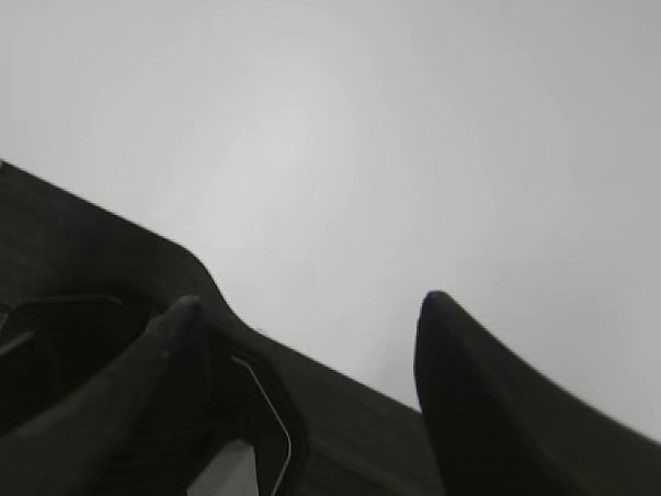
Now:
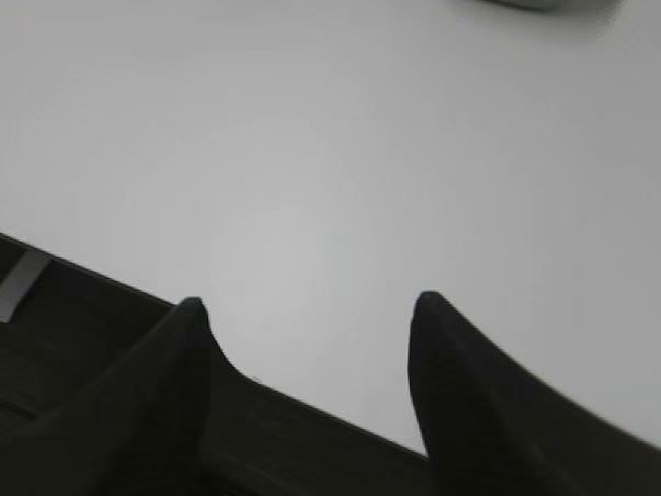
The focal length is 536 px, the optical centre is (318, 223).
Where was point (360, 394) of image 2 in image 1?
[372, 350]
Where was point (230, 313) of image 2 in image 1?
[230, 252]
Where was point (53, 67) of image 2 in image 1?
out of view
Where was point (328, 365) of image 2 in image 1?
[339, 317]
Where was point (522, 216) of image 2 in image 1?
[578, 148]
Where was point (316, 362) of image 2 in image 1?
[326, 313]
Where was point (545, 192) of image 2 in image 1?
[610, 117]
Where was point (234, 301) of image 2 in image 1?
[234, 237]
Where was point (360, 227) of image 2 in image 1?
[383, 153]
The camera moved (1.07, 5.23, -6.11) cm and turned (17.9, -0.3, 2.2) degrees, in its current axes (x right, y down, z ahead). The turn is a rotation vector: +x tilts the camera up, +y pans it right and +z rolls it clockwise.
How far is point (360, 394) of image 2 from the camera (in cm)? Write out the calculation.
In image 1: (372, 350)
Lens distortion: small
With the camera's turn undone = (372, 350) rotated by (-17.9, 0.3, -2.2) degrees = (392, 545)
Parallax in y = 545 - 394 = 151 px
Pixels from centre = 545 - 223 = 322 px
Depth = (focal length * move down - pixels from centre * move ahead) / parallax = (536 * 5.23 - 322 * (-6.11)) / 151 = (2803.28 - (-1967.42)) / 151 = 4770.7 / 151 = 31.6 cm
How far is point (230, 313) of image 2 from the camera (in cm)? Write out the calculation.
In image 1: (230, 252)
Lens distortion: small
With the camera's turn undone = (230, 252) rotated by (-17.9, 0.3, -2.2) degrees = (231, 432)
Parallax in y = 432 - 313 = 119 px
Pixels from centre = 432 - 223 = 209 px
Depth = (focal length * move down - pixels from centre * move ahead) / parallax = (536 * 5.23 - 209 * (-6.11)) / 119 = (2803.28 - (-1276.99)) / 119 = 4080.27 / 119 = 34.3 cm
